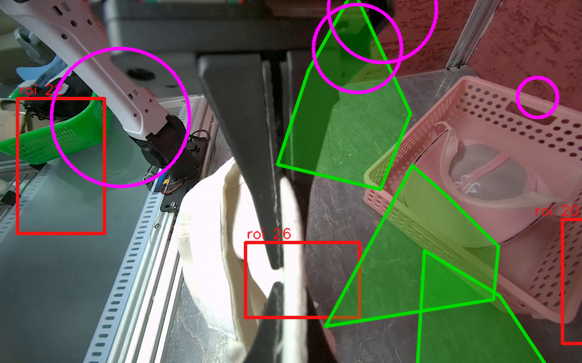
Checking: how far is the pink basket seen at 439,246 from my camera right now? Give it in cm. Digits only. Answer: 29.1
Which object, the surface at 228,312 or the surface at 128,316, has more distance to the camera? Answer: surface at 128,316
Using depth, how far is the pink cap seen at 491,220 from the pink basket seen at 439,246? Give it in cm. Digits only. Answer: 10.2
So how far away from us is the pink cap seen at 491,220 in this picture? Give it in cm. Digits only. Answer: 31.0
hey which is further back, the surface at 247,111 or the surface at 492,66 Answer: surface at 492,66
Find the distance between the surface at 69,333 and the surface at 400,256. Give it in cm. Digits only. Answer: 57.0
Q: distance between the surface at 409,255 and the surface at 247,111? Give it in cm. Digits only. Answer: 37.2
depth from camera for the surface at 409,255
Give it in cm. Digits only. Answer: 33.7
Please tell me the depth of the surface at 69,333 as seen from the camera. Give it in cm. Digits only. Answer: 34.4
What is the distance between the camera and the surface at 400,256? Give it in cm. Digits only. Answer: 33.7
